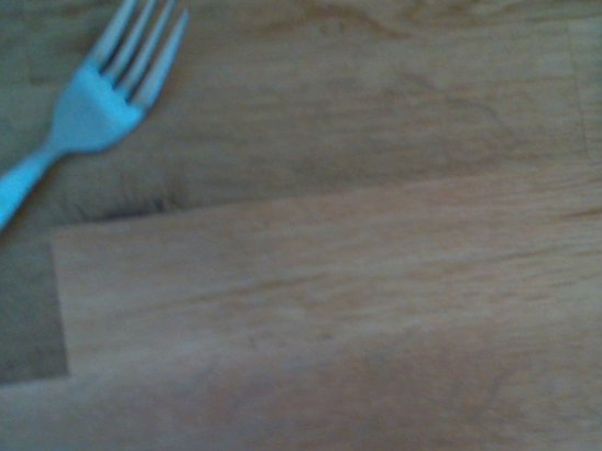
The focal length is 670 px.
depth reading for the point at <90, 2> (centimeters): 25.0
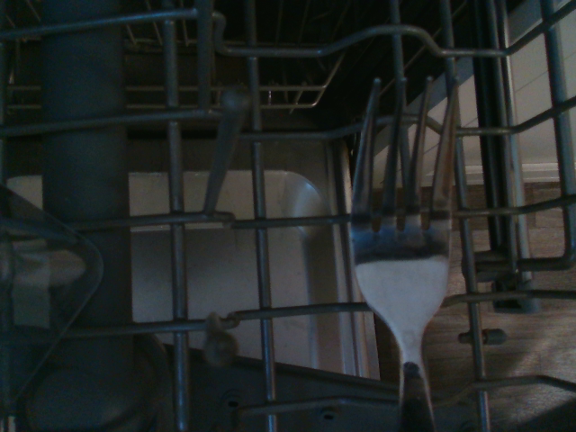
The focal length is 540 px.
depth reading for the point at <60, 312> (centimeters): 16.2
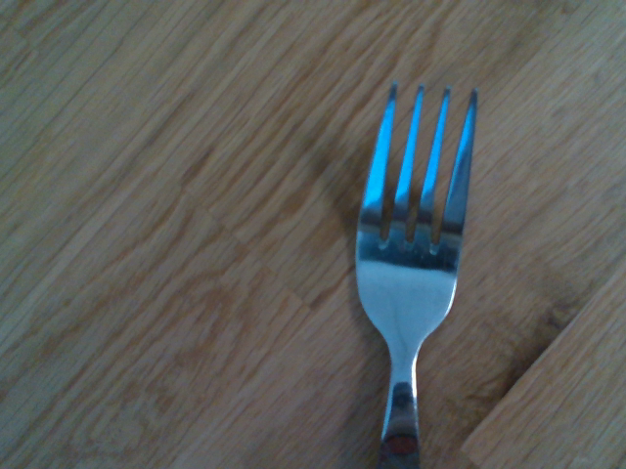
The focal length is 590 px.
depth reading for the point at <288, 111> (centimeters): 16.3
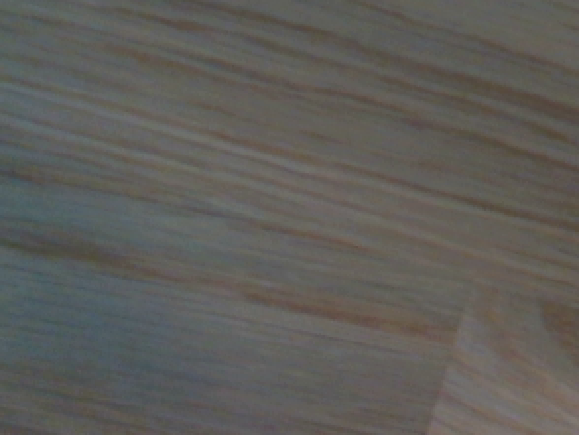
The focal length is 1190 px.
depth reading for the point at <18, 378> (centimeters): 20.8
